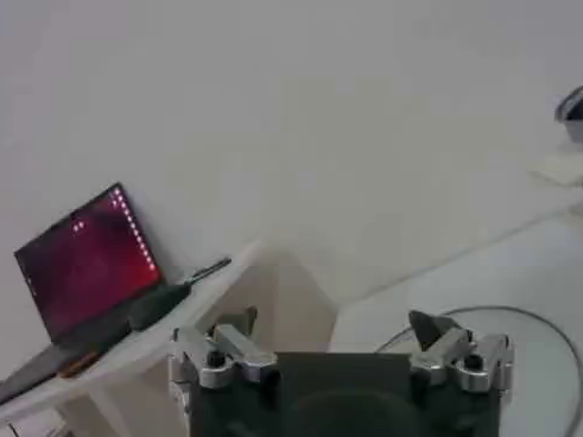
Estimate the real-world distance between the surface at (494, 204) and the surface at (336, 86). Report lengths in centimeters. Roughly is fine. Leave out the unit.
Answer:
34
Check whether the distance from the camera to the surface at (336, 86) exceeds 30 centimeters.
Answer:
yes
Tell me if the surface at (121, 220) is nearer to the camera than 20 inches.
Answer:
no
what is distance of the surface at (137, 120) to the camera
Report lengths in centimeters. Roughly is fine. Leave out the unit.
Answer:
81
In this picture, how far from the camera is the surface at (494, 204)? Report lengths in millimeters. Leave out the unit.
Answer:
657
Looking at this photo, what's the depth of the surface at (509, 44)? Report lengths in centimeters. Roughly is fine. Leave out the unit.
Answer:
58
